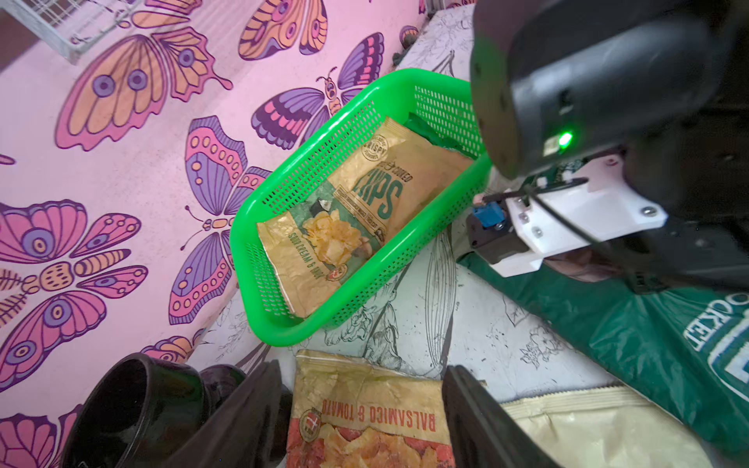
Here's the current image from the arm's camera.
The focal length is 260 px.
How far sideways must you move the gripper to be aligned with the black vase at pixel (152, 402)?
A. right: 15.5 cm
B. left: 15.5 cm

B. left: 15.5 cm

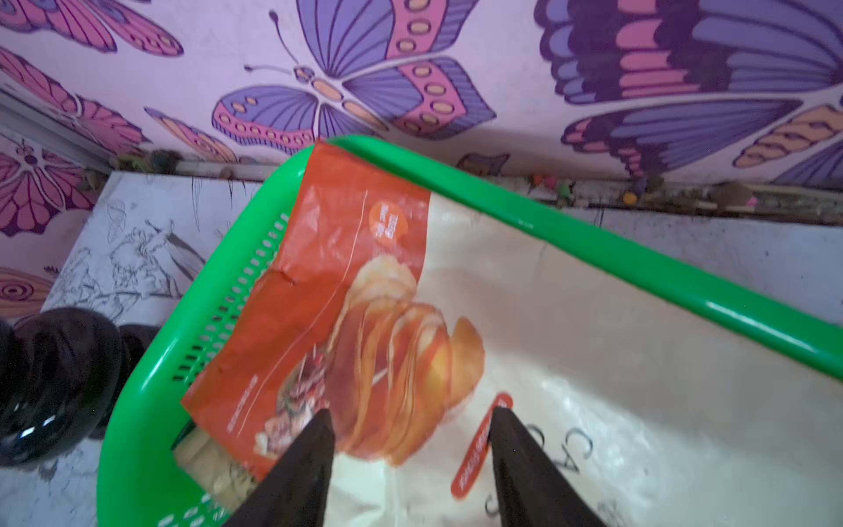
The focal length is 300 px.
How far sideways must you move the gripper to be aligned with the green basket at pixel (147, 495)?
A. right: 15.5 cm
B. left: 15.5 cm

B. left: 15.5 cm

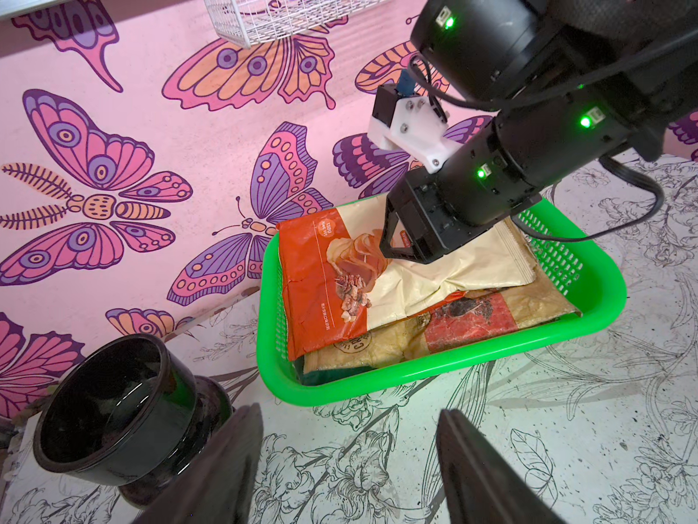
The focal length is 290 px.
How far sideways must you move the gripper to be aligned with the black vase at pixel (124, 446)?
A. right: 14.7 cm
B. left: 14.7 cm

B. left: 14.7 cm

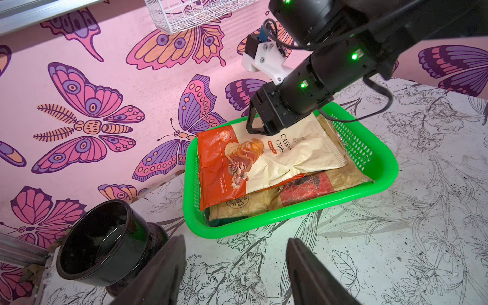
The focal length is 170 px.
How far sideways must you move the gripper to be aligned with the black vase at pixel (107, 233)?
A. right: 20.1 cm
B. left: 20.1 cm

B. left: 20.1 cm

